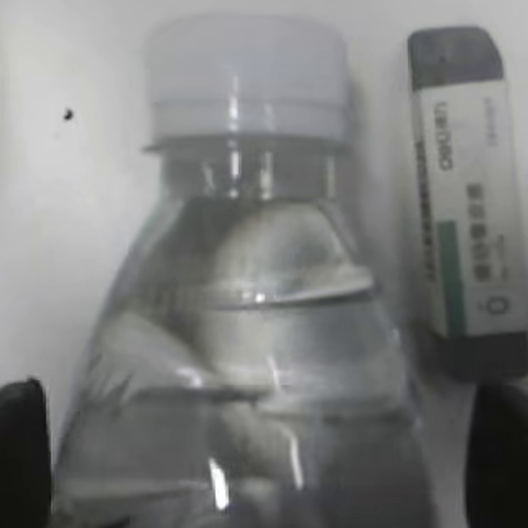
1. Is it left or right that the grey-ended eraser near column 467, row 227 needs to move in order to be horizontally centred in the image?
Left.
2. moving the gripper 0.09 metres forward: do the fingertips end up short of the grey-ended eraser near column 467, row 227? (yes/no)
No.
